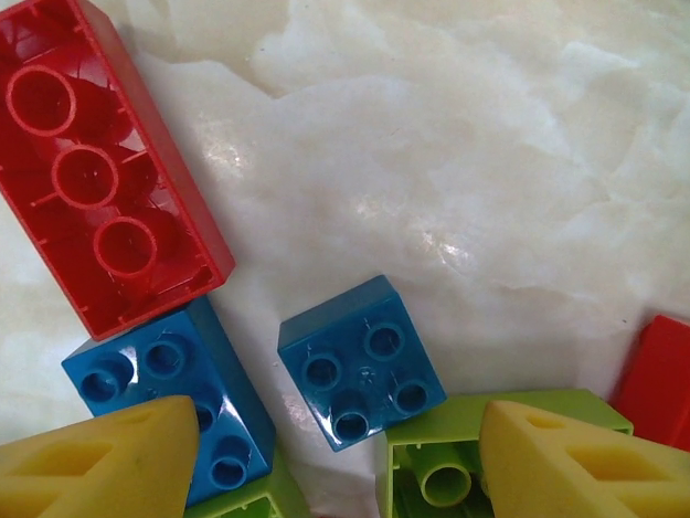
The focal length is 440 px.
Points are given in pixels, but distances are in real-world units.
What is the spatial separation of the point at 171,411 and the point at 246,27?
0.290ft

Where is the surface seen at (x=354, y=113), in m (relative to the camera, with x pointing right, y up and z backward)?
(0.002, 0.037, -0.111)

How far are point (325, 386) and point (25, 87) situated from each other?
88mm

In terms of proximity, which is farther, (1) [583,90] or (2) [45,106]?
(1) [583,90]

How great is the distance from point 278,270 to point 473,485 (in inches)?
3.12

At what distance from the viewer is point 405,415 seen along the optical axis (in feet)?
0.347

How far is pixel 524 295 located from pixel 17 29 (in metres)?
0.135

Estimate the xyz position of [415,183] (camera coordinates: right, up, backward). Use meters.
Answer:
(0.019, 0.020, -0.116)

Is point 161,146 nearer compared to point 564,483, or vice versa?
point 564,483

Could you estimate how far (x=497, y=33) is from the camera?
11.0 centimetres

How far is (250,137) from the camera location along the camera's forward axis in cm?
10.9

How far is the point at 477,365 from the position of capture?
0.424 feet

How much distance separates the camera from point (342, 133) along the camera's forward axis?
11.1 cm

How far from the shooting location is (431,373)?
0.107 metres

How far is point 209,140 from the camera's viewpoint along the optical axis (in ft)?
0.356

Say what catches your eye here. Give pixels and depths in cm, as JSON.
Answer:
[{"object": "long red brick", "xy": [95, 159], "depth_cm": 9.0}, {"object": "upturned lime green brick", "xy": [443, 457], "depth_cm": 11.1}, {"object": "blue square four-stud brick", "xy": [360, 363], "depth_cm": 10.4}, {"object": "longer blue studded brick", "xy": [172, 380], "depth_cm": 10.1}]

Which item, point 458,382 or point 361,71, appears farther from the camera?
point 458,382

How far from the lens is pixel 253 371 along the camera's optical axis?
0.123 metres
